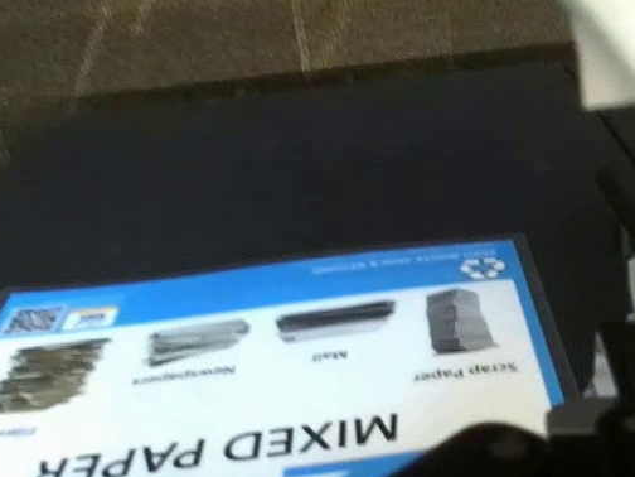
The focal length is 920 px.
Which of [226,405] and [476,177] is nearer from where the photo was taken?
[226,405]

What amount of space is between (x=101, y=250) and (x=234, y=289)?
120 millimetres

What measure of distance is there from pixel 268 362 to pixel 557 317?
139mm

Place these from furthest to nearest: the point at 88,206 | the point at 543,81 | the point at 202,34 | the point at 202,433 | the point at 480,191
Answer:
the point at 202,34 > the point at 543,81 > the point at 88,206 > the point at 480,191 > the point at 202,433

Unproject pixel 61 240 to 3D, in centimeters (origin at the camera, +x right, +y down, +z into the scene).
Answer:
(-15.8, 0.2, 62.3)

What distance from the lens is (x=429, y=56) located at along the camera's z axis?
36.20 inches

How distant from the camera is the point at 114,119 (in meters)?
0.878

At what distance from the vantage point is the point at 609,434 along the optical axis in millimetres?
118

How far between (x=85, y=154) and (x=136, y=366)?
14.51 inches

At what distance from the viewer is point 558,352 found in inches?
16.04

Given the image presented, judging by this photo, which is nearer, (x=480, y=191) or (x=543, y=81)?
(x=480, y=191)

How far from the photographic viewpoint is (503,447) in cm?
11.5

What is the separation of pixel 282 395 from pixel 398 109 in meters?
0.424

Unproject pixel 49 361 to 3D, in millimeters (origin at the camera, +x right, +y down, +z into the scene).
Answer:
(-126, 60, 477)

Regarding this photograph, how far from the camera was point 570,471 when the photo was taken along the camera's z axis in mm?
119

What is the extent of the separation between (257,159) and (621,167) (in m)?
0.275

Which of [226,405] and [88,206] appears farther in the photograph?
[88,206]

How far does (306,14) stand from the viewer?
910 mm

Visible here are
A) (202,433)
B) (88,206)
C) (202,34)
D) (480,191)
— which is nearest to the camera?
(202,433)

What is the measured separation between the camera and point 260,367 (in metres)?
0.439

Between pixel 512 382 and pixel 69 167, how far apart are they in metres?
0.471

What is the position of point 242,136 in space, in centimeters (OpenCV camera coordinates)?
(-5.8, -8.2, 77.6)

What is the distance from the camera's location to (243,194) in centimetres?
65.3
